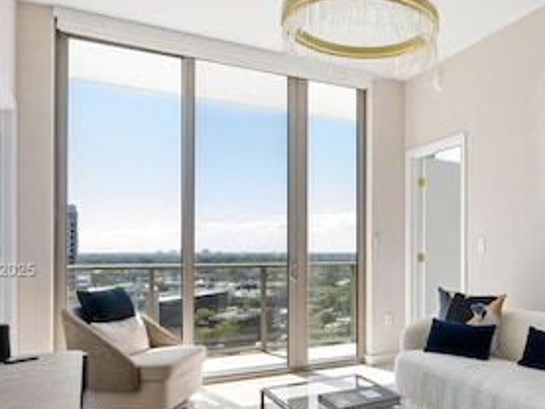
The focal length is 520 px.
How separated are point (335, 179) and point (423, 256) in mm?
1225

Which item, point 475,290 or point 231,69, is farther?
point 231,69

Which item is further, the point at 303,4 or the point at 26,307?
the point at 26,307

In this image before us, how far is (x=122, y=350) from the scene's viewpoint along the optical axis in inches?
154

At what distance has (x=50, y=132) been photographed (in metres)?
4.62

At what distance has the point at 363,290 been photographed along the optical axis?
17.9ft

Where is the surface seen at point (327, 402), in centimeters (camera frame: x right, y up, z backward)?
(27, -97, -251)

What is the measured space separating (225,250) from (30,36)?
2.12m

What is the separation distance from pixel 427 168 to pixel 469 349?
2.59 m

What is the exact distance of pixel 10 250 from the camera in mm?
4307

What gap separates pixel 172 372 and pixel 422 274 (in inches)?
110

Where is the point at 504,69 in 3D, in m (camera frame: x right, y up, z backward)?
(1.89, 1.11, -4.11)

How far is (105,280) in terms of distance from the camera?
4843 millimetres

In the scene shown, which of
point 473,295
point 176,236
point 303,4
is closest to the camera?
point 303,4

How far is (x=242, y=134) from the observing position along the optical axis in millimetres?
5244

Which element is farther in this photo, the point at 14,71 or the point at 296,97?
the point at 296,97

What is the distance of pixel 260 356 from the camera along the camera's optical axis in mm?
5166

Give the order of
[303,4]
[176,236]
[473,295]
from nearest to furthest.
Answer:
[303,4]
[473,295]
[176,236]

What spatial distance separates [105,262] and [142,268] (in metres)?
0.28

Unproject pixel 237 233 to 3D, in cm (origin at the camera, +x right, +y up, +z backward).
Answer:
(-27, -28, -512)

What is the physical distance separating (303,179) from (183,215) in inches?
45.7

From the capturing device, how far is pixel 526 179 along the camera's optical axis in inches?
149

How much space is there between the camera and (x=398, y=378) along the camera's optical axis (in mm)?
3496
